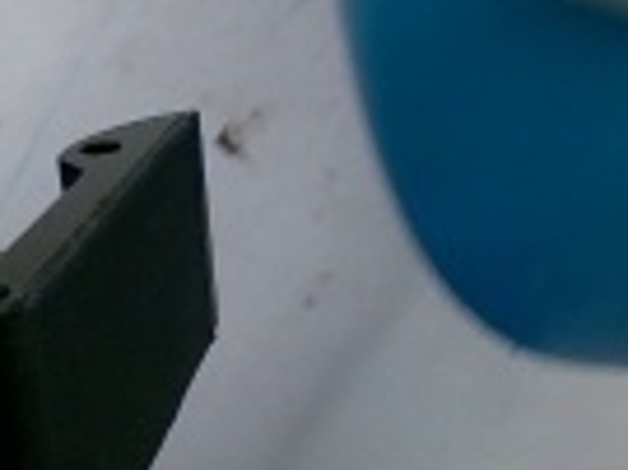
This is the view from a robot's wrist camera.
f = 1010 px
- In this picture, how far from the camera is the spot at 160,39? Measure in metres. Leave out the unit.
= 0.244
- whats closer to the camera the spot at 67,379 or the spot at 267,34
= spot at 67,379
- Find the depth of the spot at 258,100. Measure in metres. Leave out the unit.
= 0.243
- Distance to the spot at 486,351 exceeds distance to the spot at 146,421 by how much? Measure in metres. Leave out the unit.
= 0.151
